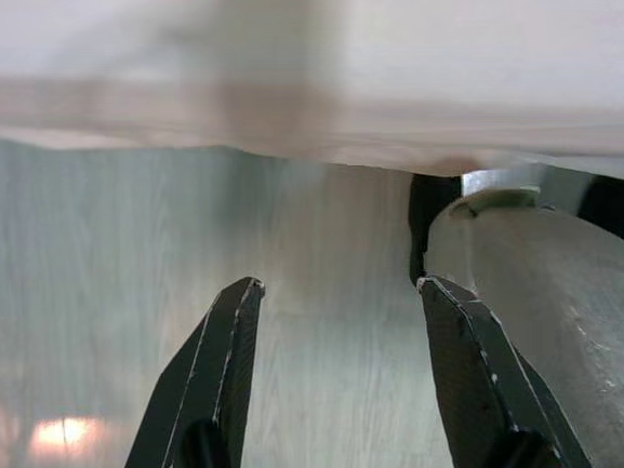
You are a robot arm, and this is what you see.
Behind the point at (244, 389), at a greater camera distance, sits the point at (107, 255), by 0.583 m.
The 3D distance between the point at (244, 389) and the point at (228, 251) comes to 0.561 m.
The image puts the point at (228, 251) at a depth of 0.638 m.
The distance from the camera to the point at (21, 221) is 0.677 m.
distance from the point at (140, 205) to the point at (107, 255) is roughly 0.098 m
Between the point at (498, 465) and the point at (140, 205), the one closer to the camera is the point at (498, 465).
